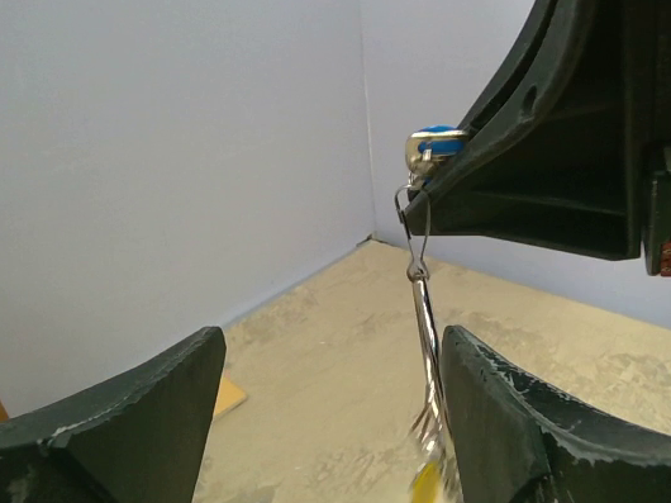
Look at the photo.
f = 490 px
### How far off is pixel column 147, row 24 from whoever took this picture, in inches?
Maybe 23.6 inches.

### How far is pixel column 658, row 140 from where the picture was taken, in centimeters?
Around 11.0 centimeters.

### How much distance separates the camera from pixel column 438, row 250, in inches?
That's 35.6 inches.

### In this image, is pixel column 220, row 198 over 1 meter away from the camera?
No

